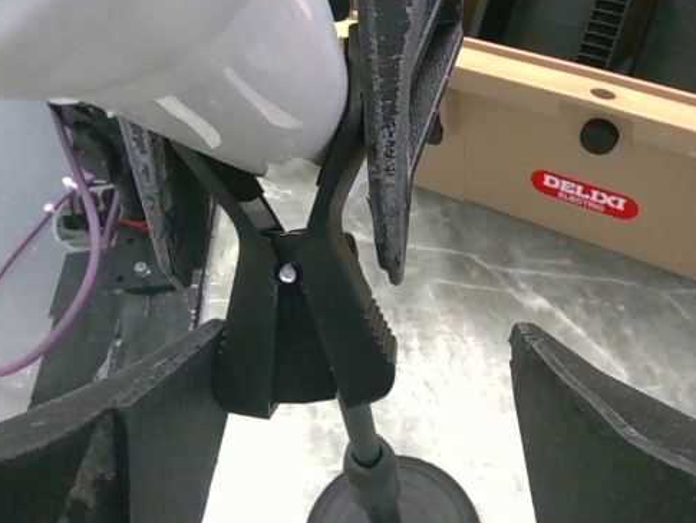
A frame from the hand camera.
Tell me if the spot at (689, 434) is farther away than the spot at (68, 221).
No.
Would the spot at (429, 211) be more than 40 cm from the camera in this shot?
Yes.
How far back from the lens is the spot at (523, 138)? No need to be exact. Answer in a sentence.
The depth is 42 cm.
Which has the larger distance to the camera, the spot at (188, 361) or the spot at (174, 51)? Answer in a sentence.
The spot at (188, 361) sits farther back.
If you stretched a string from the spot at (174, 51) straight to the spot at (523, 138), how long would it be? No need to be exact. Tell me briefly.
Roughly 38 cm.
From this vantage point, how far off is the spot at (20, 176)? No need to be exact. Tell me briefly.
About 64 cm.
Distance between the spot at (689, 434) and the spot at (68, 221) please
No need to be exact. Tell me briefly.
Straight line: 59 cm.
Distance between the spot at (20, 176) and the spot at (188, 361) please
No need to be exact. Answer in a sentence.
They're about 61 cm apart.
